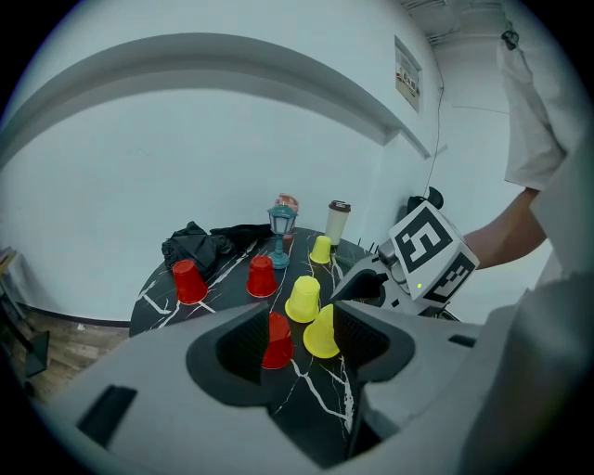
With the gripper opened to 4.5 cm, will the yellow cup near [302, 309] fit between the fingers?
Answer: No
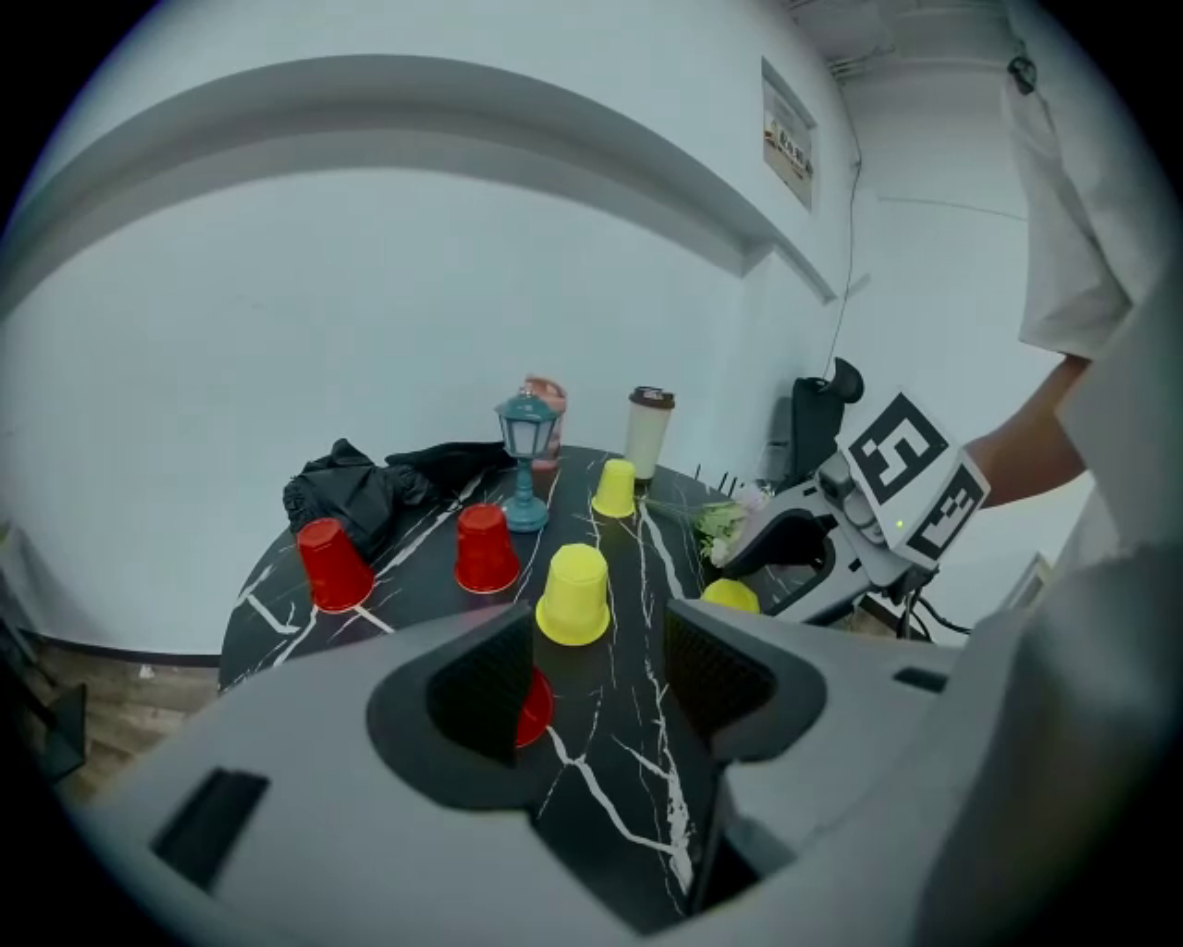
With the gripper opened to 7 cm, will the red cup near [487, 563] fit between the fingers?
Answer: Yes
